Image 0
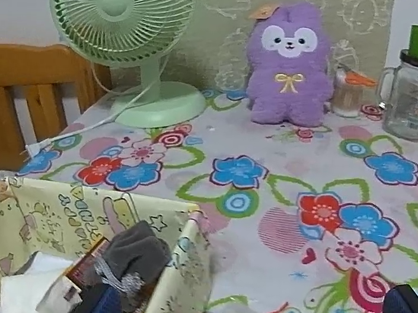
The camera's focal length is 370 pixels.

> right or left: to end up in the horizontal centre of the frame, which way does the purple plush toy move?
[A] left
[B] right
A
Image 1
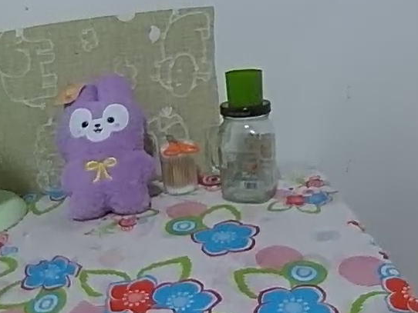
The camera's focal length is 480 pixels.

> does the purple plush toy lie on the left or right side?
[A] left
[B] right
A
